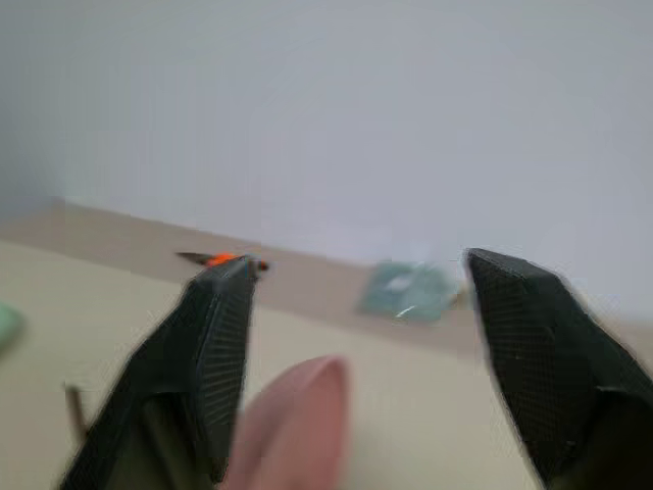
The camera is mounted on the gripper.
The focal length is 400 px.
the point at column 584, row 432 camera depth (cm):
6.2
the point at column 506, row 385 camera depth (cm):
7.9
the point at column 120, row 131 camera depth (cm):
76.0
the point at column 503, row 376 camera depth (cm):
8.0
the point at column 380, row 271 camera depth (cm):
63.3
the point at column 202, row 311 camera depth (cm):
6.8
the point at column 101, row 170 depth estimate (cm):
79.3
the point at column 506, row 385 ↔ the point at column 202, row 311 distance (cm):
6.0
